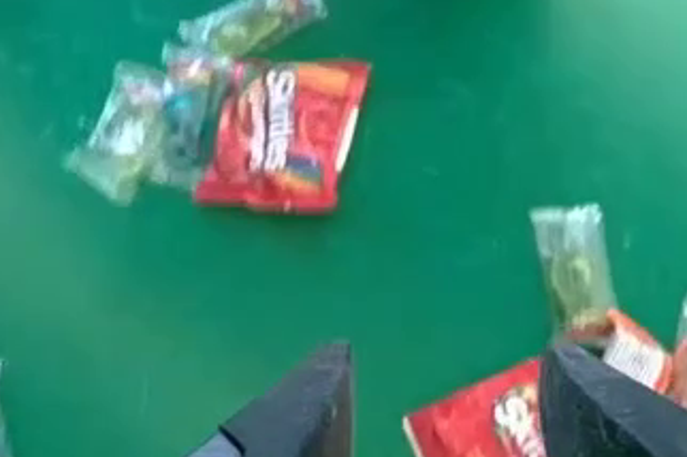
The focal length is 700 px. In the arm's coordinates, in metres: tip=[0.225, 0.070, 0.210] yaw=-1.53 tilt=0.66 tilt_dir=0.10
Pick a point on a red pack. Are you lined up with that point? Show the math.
Red pack: at (474, 434)
Where the gripper would land, going straight down: (445, 441)
Gap right in the picture ≈ 0.013 m
Gap up in the picture ≈ 0.002 m
Picture right, in the arm's axes = (cos(yaw), sin(yaw)) = (cos(-1.53), sin(-1.53)) = (0.041, -0.999)
Picture up, in the arm's axes = (-sin(yaw), cos(yaw)) = (0.999, 0.041)
Move = gap right × picture right + gap up × picture up = 0.013 × (0.041, -0.999) + 0.002 × (0.999, 0.041) = (0.003, -0.013) m
Goal = tip + move = (0.225, 0.070) + (0.003, -0.013) = (0.228, 0.057) m
Distance to move = √(0.003² + (-0.013)²) = 0.013 m
Lined up (within 0.02 m)? 0.013 < 0.02, so yes
